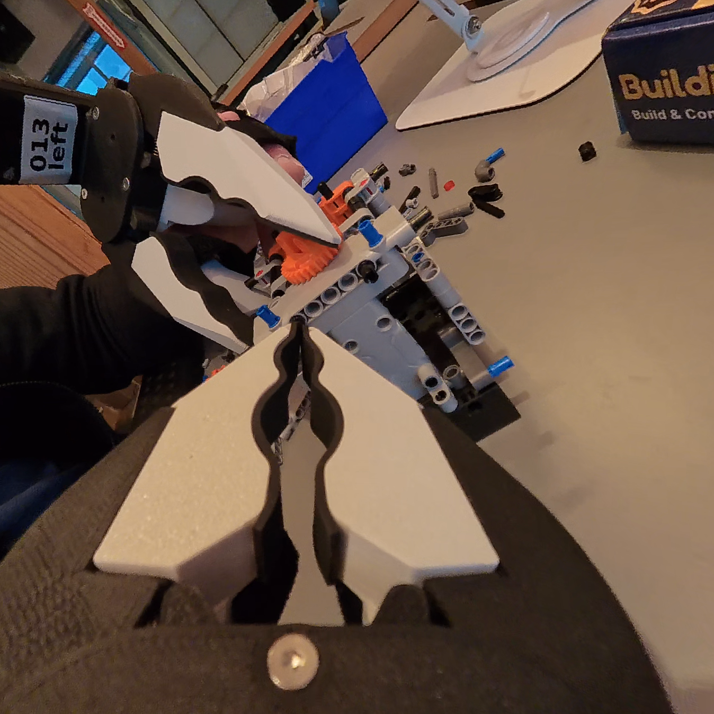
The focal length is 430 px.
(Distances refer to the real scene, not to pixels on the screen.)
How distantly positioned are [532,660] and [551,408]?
0.14 metres

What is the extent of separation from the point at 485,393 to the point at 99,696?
0.16 metres

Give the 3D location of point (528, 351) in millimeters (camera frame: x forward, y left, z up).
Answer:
(210, -77, 2)

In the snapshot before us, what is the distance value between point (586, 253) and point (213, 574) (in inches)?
8.85

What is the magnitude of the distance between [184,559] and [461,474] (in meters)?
0.05

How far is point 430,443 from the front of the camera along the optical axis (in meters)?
0.09

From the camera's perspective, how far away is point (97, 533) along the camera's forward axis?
0.202 ft

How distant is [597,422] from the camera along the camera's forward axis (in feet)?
0.57

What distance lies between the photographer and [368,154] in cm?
50.8

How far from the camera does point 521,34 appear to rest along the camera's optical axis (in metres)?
0.40

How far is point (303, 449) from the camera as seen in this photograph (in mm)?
263

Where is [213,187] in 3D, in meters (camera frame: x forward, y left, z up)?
(0.166, 0.059, 0.068)

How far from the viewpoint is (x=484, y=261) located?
0.879 ft

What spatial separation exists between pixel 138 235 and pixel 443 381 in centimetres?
16.5

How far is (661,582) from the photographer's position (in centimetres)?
13.4

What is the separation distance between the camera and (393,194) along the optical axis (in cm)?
40.4

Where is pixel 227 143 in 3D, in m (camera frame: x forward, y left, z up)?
(0.159, 0.051, 0.082)
